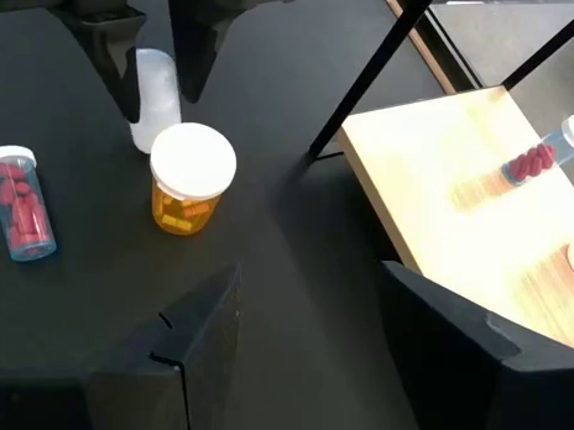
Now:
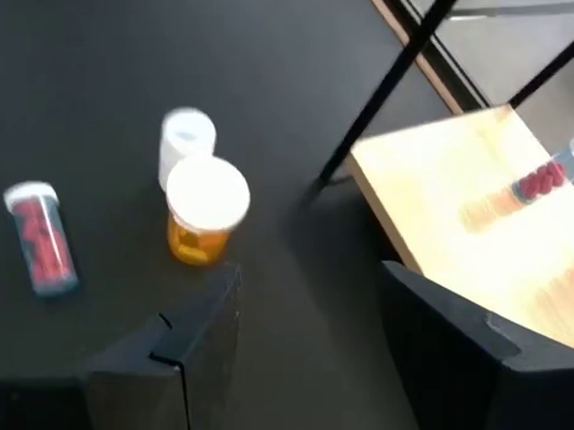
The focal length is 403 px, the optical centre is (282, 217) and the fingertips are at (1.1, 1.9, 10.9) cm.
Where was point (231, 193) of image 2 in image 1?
[218, 162]
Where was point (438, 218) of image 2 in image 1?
[428, 197]
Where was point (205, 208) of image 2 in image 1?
[192, 175]
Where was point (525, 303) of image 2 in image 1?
[510, 286]
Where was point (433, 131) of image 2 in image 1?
[425, 108]
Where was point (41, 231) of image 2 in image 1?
[18, 195]
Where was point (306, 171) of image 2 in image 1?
[295, 146]
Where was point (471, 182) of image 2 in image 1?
[462, 161]
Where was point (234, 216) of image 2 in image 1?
[220, 185]
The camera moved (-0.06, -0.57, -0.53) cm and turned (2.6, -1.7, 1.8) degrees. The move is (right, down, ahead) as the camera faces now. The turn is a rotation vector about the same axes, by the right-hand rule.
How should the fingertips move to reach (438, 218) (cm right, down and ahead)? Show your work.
In image 1: (428, 197)
Lens distortion: small
Without the rotation = (428, 197) rotated by (-2.6, 1.7, -1.8) degrees = (441, 210)
Disparity in y = 210 - 218 = -8 px, too small to triangulate
Depth ≈ 28.7 cm
Right of the camera = (x - centre x) · depth / focal length = (438 - 282) · 28.7 / 403 = 11.1 cm
Down from the camera = (y - centre y) · depth / focal length = (218 - 217) · 28.7 / 403 = 0.1 cm
From the fingertips = (right, down, depth) - fingertips = (11.1, 0.1, 28.7) - (1.1, 1.9, 10.9) = (10.0, -1.8, 17.8) cm
Would the fingertips close on that exact spot? no
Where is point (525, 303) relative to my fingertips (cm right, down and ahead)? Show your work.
In image 1: (510, 286)
Lens distortion: small
Without the rotation = (510, 286) rotated by (-2.6, 1.7, -1.8) degrees = (531, 299)
Disparity in x = 531 - 525 = 6 px, too small to triangulate
Depth ≈ 27.4 cm
Right of the camera ≈ 16.7 cm
Down from the camera ≈ 5.9 cm
From the fingertips = (right, down, depth) - fingertips = (16.7, 5.9, 27.4) - (1.1, 1.9, 10.9) = (15.6, 4.0, 16.5) cm
Would the fingertips close on that exact spot? no
